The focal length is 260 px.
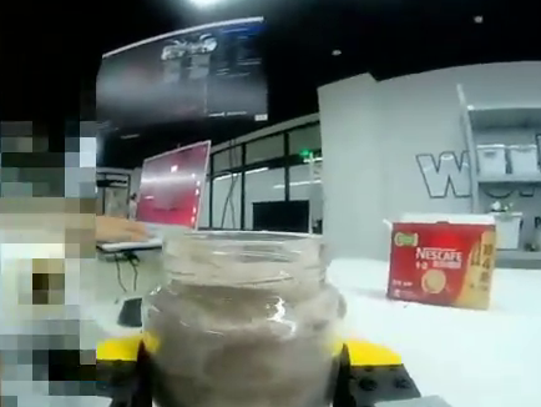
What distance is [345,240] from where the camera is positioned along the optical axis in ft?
8.822

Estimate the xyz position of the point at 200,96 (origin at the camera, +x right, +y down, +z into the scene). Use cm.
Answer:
(-18.6, -29.4, 66.2)

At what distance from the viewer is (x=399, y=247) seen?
0.524 meters

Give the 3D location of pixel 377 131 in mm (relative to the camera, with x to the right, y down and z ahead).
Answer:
(1129, -755, 2553)

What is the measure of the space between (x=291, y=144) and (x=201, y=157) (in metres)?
3.494

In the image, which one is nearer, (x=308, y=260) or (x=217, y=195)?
(x=308, y=260)

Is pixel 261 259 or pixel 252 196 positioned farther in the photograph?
pixel 252 196

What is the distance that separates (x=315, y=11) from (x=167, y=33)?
1.649 meters

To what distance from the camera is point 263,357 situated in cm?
6.2

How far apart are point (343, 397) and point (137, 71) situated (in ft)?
2.973

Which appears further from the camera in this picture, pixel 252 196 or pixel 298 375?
pixel 252 196

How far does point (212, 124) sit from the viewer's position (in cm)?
66.7

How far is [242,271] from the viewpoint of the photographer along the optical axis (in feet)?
0.238

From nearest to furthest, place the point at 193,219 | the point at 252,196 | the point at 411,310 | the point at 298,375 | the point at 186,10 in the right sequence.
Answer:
the point at 298,375 < the point at 411,310 < the point at 193,219 < the point at 186,10 < the point at 252,196

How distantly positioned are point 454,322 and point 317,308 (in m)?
0.445

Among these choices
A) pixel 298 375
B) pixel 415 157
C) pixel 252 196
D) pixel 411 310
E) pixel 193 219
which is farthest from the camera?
pixel 252 196

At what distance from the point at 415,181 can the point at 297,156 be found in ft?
6.373

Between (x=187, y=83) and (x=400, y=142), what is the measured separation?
2460mm

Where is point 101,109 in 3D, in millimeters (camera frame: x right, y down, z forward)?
(-547, -322, 703)

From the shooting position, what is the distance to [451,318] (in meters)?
0.363

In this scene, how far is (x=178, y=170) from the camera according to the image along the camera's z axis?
70.4cm

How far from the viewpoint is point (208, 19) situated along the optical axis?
1.819 m

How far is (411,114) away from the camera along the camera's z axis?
241.4 centimetres
